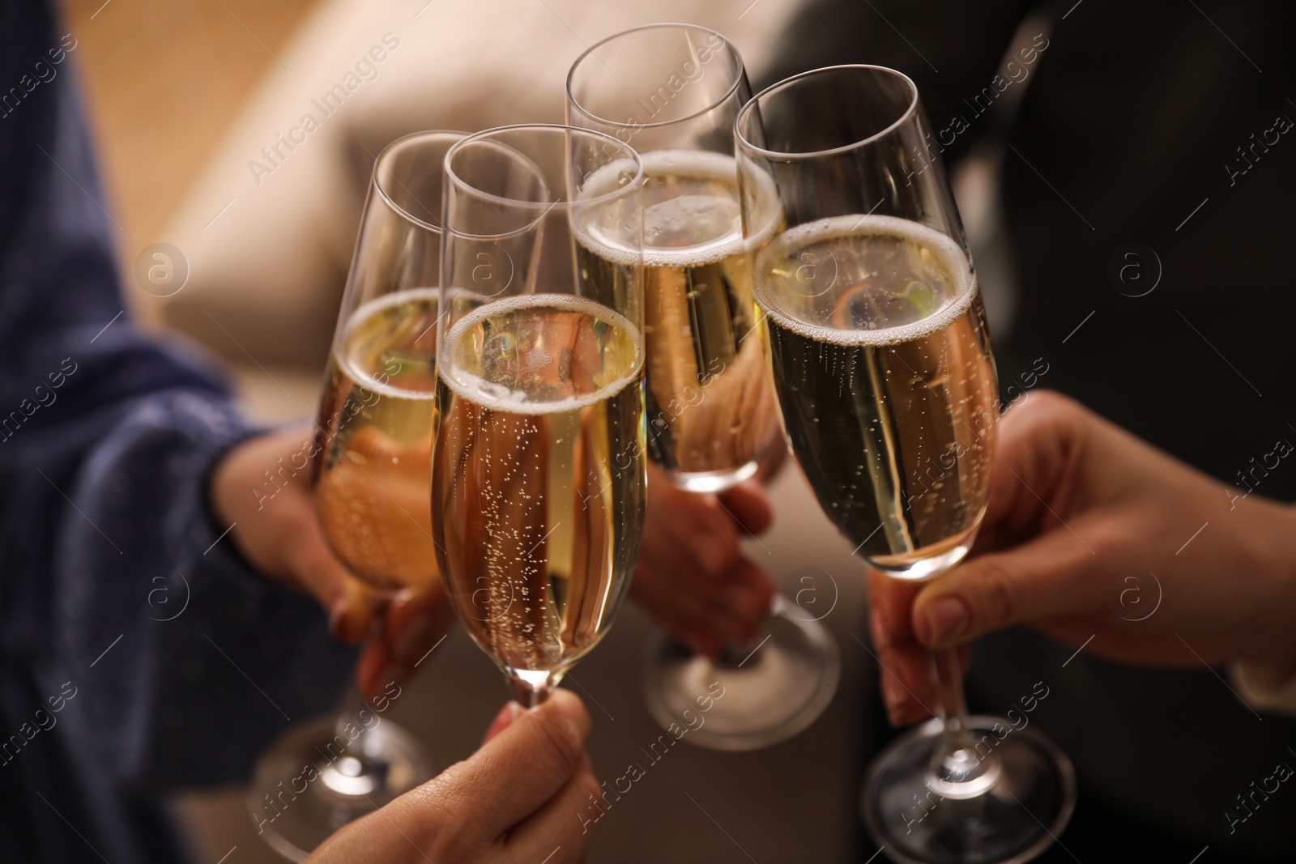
[INFO] length (the glass foot at pixel 745,684): 70 mm
[INFO] the glass rim at pixel 539,203 estimated length: 46 mm
[INFO] the glass of champagne at pixel 703,350 → the glass rim at pixel 539,203 length: 91 mm
[INFO] depth at the glass rim at pixel 539,203: 409 mm
